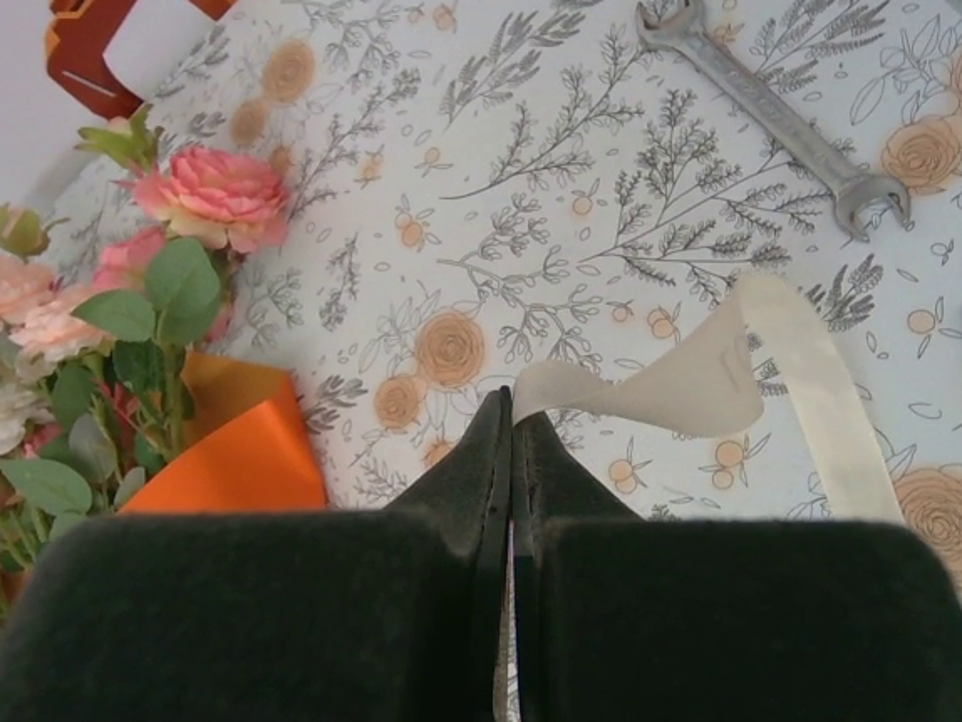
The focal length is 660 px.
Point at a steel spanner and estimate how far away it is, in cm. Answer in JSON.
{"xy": [860, 190], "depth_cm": 26.2}
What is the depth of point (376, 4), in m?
0.370
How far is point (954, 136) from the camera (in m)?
0.251
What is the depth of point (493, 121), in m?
0.334
